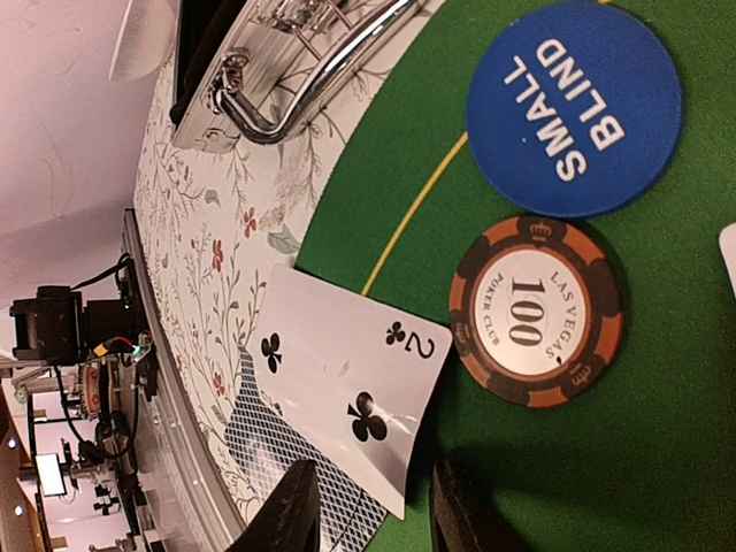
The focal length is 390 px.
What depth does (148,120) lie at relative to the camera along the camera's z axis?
420 millimetres

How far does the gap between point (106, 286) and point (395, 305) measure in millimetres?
661

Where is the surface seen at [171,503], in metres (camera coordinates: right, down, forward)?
(-0.239, 0.277, 0.377)

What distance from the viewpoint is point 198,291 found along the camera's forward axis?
0.24 m

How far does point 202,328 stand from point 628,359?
23.4 centimetres

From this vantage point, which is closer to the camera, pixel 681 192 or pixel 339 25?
pixel 681 192

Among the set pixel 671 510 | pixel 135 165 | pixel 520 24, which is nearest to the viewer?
pixel 671 510

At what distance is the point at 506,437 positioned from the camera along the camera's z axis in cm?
8.1

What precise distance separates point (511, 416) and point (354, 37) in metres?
0.11

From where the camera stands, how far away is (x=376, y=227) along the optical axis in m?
0.11

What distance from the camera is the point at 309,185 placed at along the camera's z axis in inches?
5.55

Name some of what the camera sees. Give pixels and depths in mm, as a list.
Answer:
- face-down checked card [271,460]: 151 mm
- round green felt mat [644,460]: 57 mm

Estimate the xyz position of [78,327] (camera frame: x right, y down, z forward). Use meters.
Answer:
(-0.321, 0.059, 0.347)

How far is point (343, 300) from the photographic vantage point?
0.12 meters

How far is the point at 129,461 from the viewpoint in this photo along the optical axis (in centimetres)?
60.5

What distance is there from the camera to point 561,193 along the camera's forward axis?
6.9 cm

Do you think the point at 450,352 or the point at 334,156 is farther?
the point at 334,156

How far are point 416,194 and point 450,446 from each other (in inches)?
2.60
